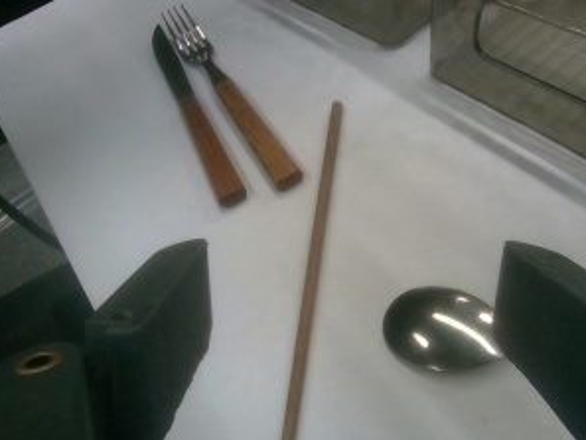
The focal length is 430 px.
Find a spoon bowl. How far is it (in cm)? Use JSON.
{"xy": [442, 328], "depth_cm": 18.3}
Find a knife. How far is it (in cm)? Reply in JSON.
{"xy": [196, 123], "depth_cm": 27.1}
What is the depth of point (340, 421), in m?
0.173
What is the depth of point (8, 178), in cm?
125.8
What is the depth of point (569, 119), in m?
0.204
